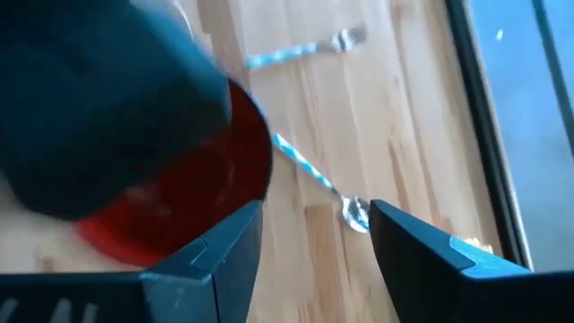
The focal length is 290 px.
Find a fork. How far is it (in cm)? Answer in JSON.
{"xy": [350, 37], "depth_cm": 42.8}
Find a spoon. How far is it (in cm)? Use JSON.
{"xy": [353, 205], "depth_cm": 39.0}
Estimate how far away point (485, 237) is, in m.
0.42
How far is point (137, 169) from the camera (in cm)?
8.5
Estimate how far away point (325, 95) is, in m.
0.41
